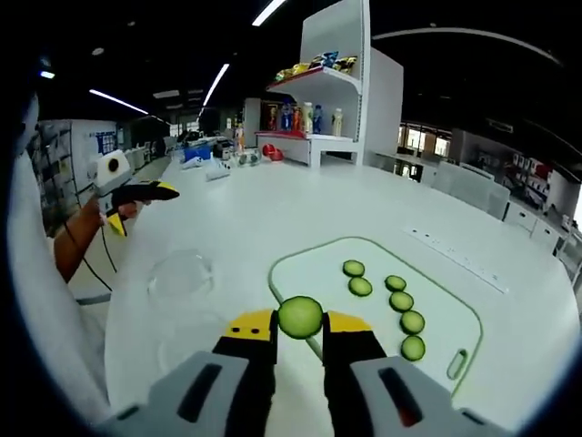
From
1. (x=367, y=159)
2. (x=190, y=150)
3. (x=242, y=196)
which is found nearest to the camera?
(x=242, y=196)

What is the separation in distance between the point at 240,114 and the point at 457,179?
23.184ft

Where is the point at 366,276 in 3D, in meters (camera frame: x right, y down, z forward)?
(0.089, 0.081, 0.253)

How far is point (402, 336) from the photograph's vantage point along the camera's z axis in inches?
6.35

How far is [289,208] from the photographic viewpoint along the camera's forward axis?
460 millimetres

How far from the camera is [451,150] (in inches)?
184.02

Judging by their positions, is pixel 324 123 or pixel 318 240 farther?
pixel 324 123

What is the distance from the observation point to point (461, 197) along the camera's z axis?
72.0 cm

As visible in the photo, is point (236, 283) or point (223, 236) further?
point (223, 236)

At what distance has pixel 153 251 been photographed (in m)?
0.27

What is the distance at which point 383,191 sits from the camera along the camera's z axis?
65.6 centimetres

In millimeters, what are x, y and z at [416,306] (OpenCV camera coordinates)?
(147, 113, 198)

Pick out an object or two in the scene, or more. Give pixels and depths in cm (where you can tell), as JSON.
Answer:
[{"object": "round cucumber slice", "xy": [300, 312], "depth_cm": 10.9}, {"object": "pale green cutting board", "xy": [455, 319]}]

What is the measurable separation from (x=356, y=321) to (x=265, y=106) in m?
7.69

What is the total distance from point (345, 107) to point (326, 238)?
0.99 m

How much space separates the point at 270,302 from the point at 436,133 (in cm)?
703.3

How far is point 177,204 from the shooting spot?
0.46 meters

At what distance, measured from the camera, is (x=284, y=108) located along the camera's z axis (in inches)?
40.52
